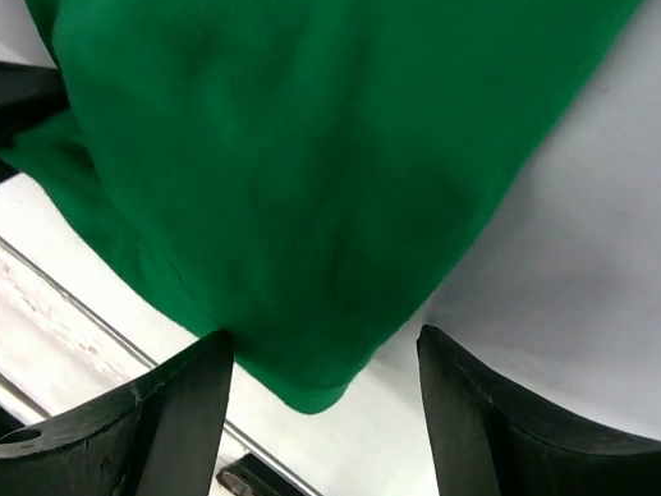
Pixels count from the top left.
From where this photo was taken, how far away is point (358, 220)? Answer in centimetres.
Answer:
Approximately 11.4 centimetres.
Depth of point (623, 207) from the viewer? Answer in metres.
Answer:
Approximately 0.097 metres.
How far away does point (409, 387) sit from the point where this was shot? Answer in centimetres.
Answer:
Approximately 17.4 centimetres.
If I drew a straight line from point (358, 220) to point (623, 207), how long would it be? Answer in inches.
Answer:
Approximately 2.1 inches.
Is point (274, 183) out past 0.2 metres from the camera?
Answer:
No.
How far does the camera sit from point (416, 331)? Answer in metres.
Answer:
Approximately 0.153 metres.
